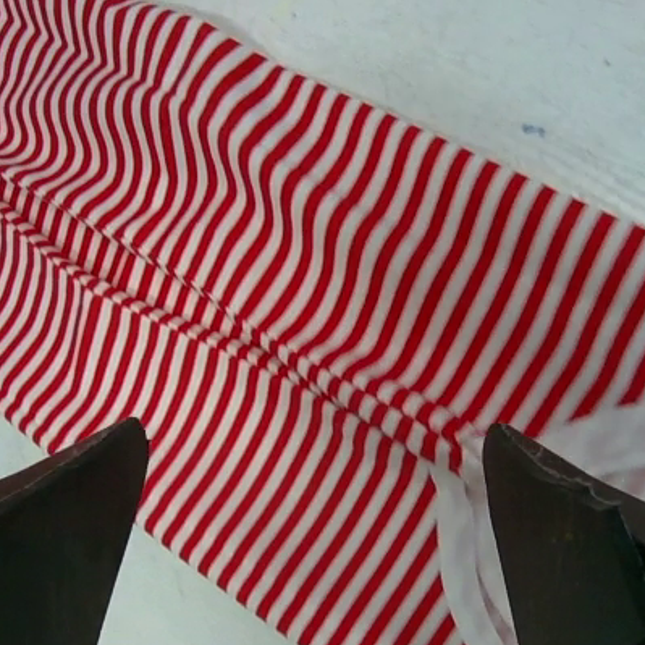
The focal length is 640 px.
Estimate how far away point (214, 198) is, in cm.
24.6
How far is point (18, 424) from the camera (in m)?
0.299
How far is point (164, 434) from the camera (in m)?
0.268
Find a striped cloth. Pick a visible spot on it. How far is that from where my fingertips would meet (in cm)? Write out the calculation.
Where the fingertips would meet: pixel (313, 439), depth ≈ 14.9 cm
Striped cloth: pixel (110, 212), depth ≈ 26.4 cm
Forward = object depth − fingertip depth = 26.4 − 14.9 = 11.5 cm
Right of the fingertips ≈ -9.0 cm
Down from the fingertips ≈ -8.2 cm
Distance = √(forward² + right² + down²) = √(11.5² + (-9.0)² + (-8.2)²) = 16.7 cm
